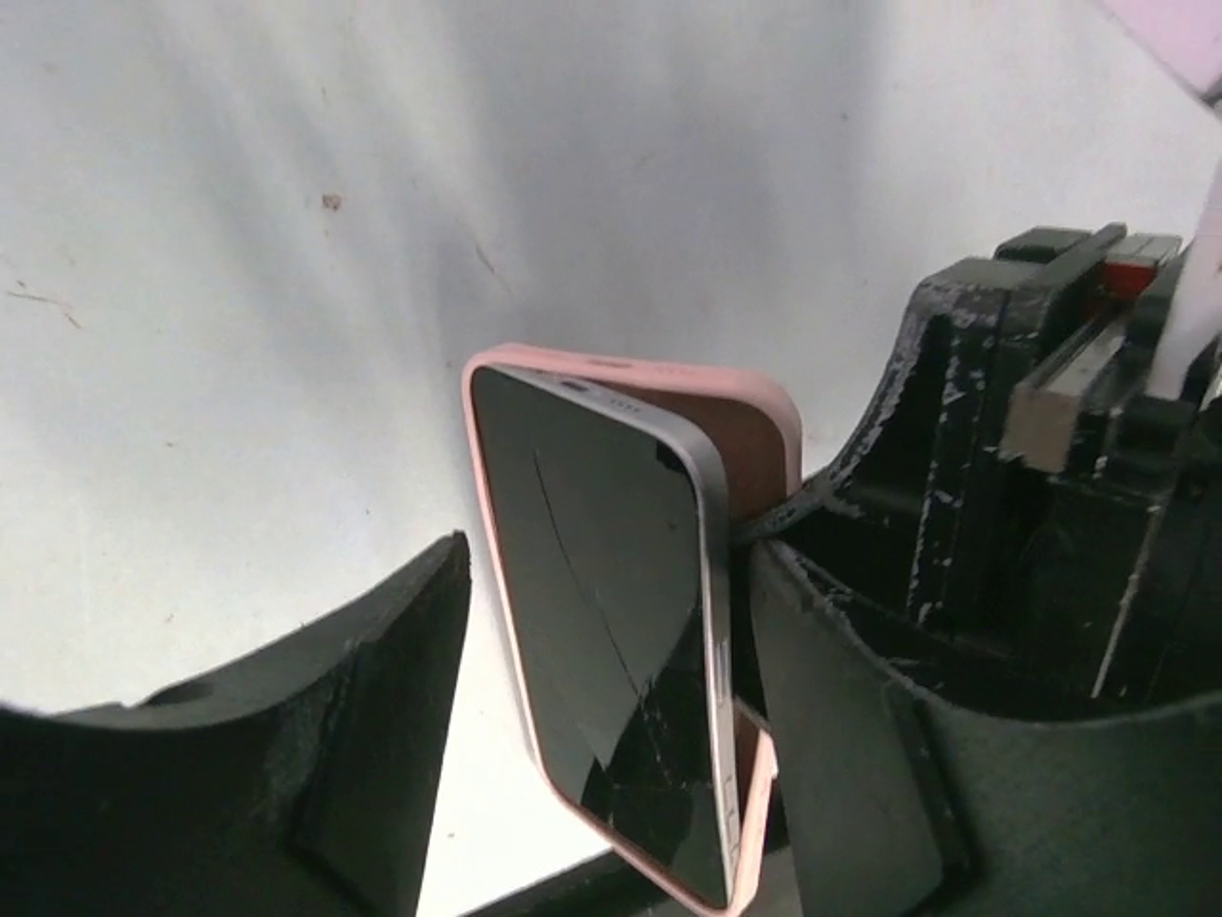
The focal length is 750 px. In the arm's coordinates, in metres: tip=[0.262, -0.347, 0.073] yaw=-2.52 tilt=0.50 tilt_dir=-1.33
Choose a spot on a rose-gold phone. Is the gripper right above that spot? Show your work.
Rose-gold phone: pixel (739, 409)
Spot straight below the gripper: (598, 526)
Error right in the image ~ 0.027 m
Error up in the image ~ 0.027 m
Image right, in the arm's axes = (cos(yaw), sin(yaw)) = (cos(-2.52), sin(-2.52)) = (-0.813, -0.582)
Image up, in the arm's axes = (-sin(yaw), cos(yaw)) = (0.582, -0.813)
Move = error right * image right + error up * image up = 0.027 * (-0.813, -0.582) + 0.027 * (0.582, -0.813) = (-0.006, -0.038) m
Target = tip + move = (0.262, -0.347) + (-0.006, -0.038) = (0.256, -0.385) m
Distance to move = sqrt((-0.006)**2 + (-0.038)**2) = 0.038 m
Lined up (within 0.02 m)? 0.038 >= 0.02, so no
